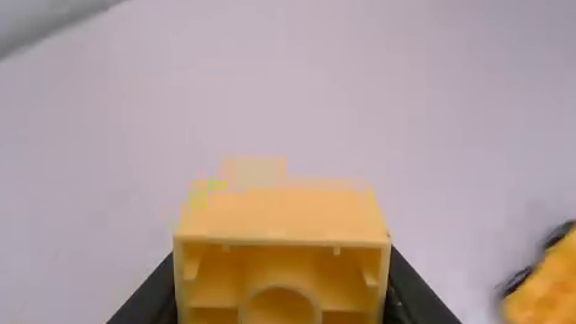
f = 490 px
For the tool to point directly at the yellow block at 282,221, does it move up or down in the camera picture?
Options: down | up
Answer: up
